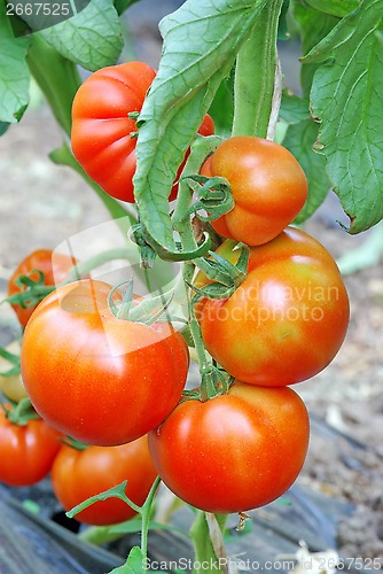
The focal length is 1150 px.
Operator: Compute the depth difference, the green leaf located at (309, 164) minus the tomato cluster located at (256, 340).
Robot: 17.2 cm, approximately.
Operator: Give the 3D distance separating the green leaf located at (309, 164) and the red ripe tomato located at (100, 366).
Robot: It's about 23.6 cm.
Operator: what is distance between the tomato stem located at (146, 519) and the tomato cluster located at (256, 340)
Robot: About 11.0 cm, straight-line.
Operator: Less than 100 cm between the lens and the tomato stem located at (146, 519)?
Robot: Yep
Operator: depth of the red ripe tomato located at (100, 366)
Robot: 50.1 cm.
